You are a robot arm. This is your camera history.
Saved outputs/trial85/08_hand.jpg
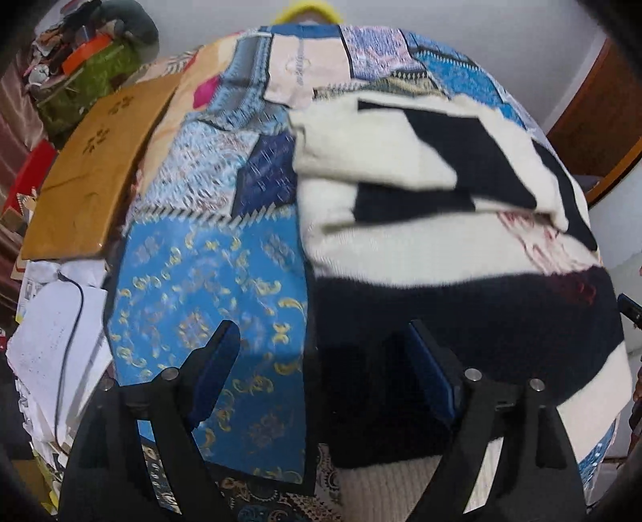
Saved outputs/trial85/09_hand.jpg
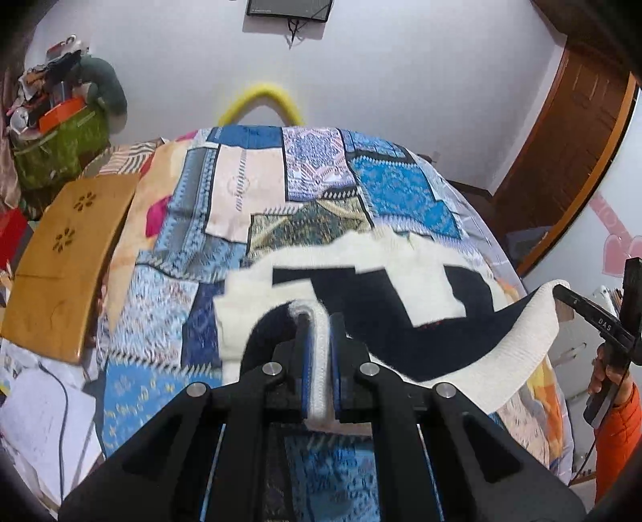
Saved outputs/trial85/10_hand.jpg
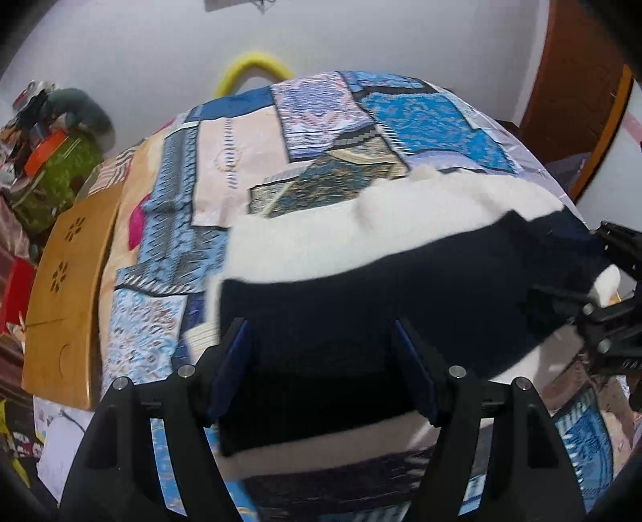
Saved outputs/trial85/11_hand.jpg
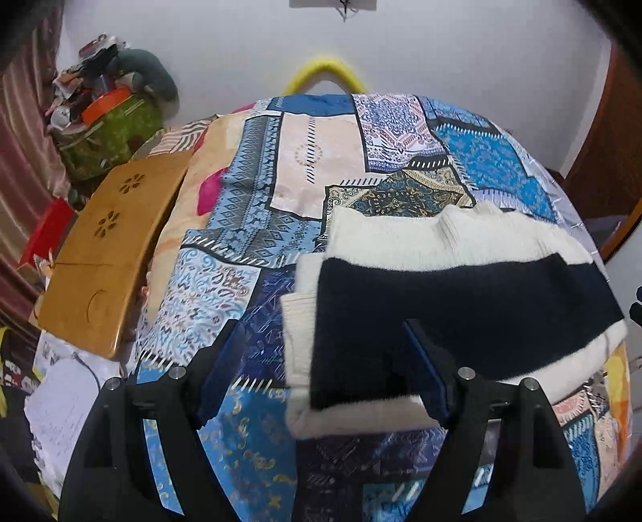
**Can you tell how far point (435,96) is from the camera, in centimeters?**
108 cm

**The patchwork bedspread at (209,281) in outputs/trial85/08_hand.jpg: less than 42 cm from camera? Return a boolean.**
true

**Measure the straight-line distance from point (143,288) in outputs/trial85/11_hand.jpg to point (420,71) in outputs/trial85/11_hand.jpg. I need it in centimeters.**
149 cm

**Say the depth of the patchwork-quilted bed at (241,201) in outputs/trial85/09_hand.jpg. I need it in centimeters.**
50 cm

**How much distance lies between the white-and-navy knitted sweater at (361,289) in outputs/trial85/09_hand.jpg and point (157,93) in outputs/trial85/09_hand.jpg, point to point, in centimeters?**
148 cm

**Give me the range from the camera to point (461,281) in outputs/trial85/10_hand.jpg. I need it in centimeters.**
14 cm

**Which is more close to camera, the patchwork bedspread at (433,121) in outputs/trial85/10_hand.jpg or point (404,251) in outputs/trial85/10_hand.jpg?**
point (404,251) in outputs/trial85/10_hand.jpg

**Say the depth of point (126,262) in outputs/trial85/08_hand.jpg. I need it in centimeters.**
18 cm

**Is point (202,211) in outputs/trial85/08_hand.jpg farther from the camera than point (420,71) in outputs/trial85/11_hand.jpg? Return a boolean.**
false

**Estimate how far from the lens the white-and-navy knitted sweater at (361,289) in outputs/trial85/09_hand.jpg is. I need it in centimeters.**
29 cm

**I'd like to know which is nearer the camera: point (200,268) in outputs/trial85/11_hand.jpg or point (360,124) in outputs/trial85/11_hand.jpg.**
point (200,268) in outputs/trial85/11_hand.jpg

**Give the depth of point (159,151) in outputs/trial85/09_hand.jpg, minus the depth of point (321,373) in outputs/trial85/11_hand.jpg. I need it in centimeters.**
37 cm

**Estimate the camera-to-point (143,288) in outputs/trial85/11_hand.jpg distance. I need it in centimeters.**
34 cm

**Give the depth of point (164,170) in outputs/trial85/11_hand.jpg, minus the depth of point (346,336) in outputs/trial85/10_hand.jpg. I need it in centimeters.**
35 cm

